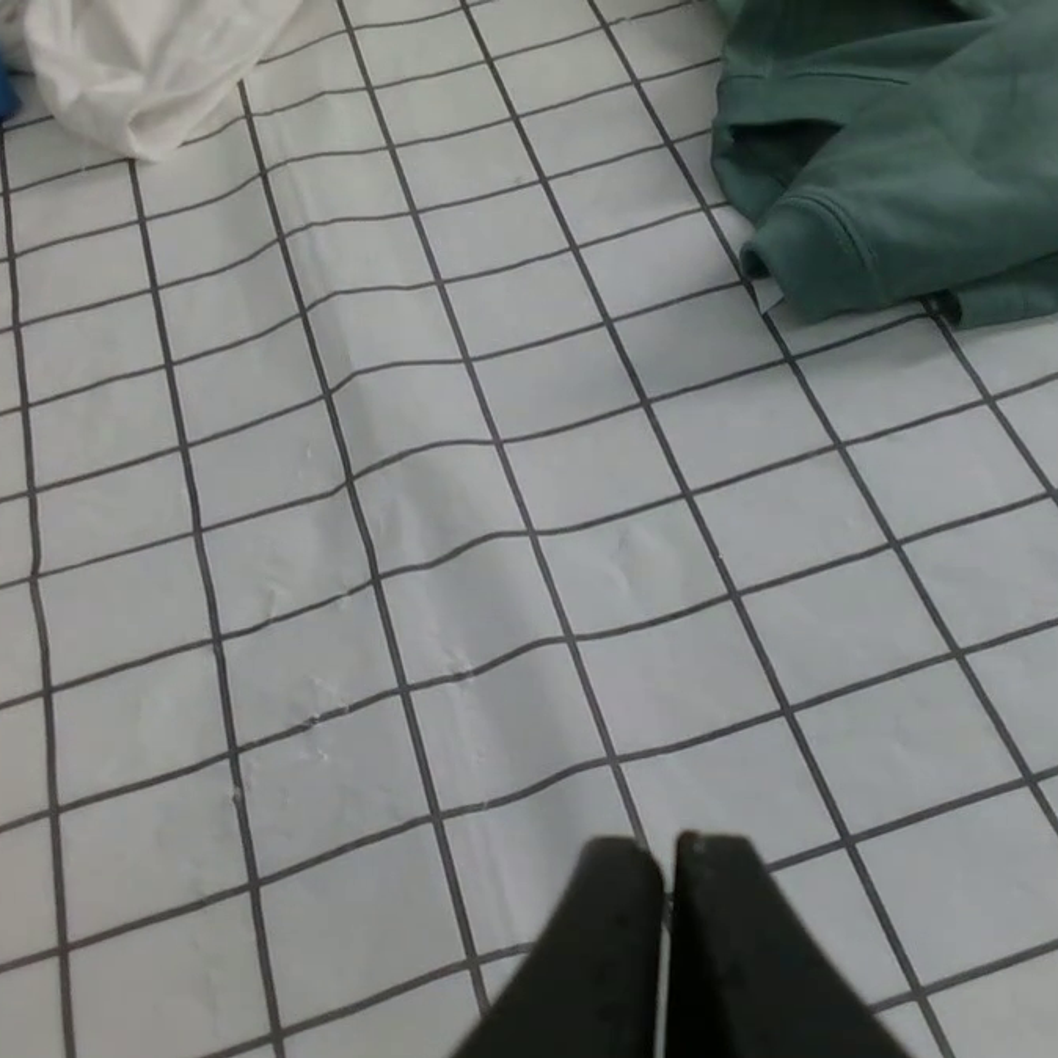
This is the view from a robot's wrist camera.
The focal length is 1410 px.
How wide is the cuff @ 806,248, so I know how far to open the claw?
~27 millimeters
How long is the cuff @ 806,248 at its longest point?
~42 millimeters
